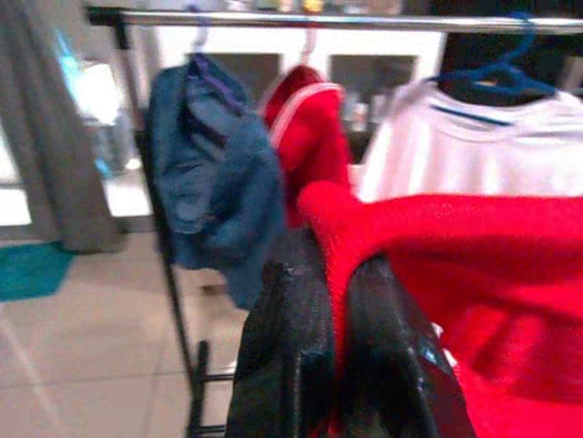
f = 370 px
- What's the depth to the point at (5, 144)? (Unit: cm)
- 105.4 centimetres.
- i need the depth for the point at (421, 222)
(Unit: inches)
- 2.7 inches.
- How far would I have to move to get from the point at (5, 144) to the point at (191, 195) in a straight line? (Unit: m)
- 0.847 metres.
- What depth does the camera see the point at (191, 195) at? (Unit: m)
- 0.569 metres.
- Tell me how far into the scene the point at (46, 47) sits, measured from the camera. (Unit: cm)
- 96.6 centimetres.
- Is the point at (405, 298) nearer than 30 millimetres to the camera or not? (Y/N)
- N.
